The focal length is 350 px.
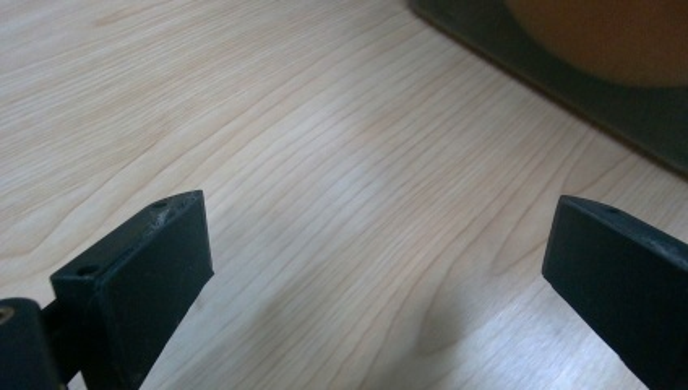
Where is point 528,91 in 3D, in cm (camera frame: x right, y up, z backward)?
(9.1, 5.1, -17.3)

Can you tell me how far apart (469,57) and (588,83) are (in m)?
0.056

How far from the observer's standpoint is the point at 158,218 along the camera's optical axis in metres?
0.074

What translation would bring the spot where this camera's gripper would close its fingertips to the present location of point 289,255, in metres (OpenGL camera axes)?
(-0.030, -0.015, -0.017)

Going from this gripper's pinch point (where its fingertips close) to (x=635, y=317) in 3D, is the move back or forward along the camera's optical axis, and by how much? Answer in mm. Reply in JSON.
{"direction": "back", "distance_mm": 46}

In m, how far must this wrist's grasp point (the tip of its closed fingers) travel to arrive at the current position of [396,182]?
0.037

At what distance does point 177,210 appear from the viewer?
0.078 m

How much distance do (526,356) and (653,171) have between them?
0.105m

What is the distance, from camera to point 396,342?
11.7 centimetres

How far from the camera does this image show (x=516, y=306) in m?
0.123

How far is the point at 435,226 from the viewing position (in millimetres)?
137

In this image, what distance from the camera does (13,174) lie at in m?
0.144

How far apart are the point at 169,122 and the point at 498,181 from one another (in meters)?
0.147

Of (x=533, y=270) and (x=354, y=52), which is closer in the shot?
(x=533, y=270)

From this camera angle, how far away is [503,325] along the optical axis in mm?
120

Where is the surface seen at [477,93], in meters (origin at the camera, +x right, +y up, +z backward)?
(0.065, 0.050, -0.171)

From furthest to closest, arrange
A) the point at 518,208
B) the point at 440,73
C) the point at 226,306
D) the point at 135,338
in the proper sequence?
the point at 440,73, the point at 518,208, the point at 226,306, the point at 135,338

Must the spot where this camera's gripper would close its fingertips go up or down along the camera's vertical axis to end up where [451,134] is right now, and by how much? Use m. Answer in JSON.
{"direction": "up", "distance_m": 0.035}

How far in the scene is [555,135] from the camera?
0.526 ft

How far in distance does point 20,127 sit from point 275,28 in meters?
0.127

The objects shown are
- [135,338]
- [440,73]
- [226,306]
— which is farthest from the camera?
[440,73]

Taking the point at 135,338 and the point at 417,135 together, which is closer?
the point at 135,338

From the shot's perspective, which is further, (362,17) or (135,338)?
(362,17)

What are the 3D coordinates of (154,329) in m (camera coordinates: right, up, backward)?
(-0.037, -0.026, -0.069)

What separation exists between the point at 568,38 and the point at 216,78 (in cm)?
16.4

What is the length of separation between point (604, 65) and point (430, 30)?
0.085 metres

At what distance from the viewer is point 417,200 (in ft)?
0.467
